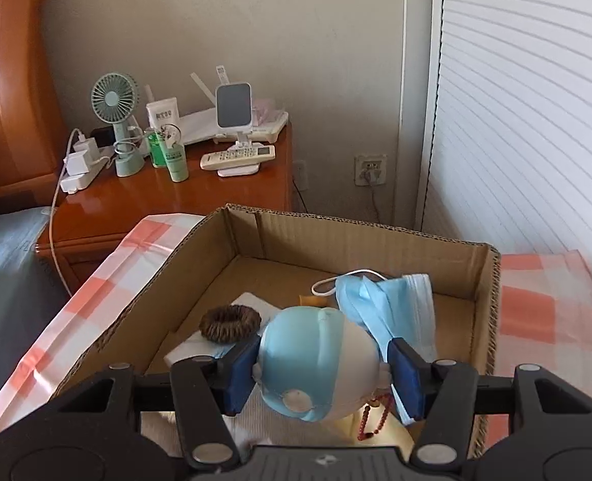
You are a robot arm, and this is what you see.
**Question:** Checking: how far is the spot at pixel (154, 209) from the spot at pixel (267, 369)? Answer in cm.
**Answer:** roughly 55.7 centimeters

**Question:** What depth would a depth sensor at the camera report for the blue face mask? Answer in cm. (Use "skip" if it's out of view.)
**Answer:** Close to 22.9 centimeters.

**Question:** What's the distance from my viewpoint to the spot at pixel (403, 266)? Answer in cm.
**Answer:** Somewhere near 31.9 centimeters.

